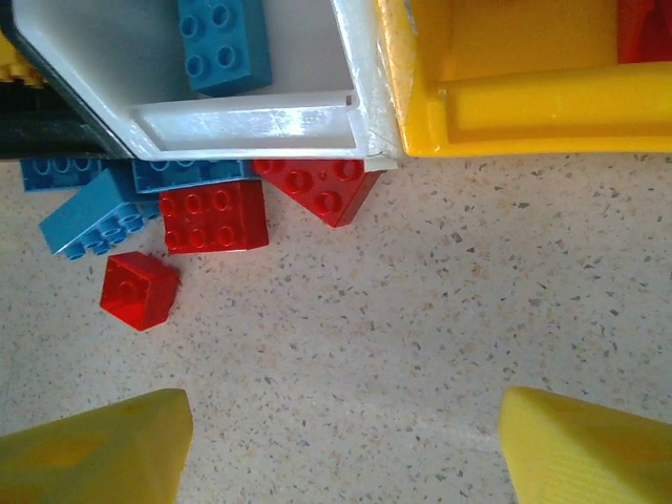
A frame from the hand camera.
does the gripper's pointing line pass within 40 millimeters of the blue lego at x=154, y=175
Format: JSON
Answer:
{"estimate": false}
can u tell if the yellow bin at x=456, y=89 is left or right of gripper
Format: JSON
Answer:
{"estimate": "right"}
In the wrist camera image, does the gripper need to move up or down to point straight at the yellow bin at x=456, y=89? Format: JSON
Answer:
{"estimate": "up"}
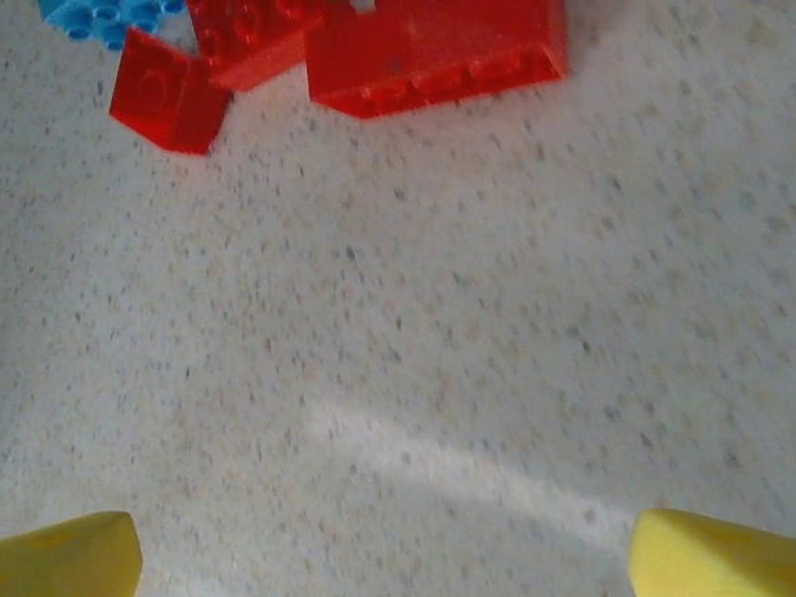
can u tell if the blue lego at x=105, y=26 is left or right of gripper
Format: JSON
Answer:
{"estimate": "left"}
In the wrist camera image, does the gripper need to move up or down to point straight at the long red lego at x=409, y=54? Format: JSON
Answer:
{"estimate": "up"}
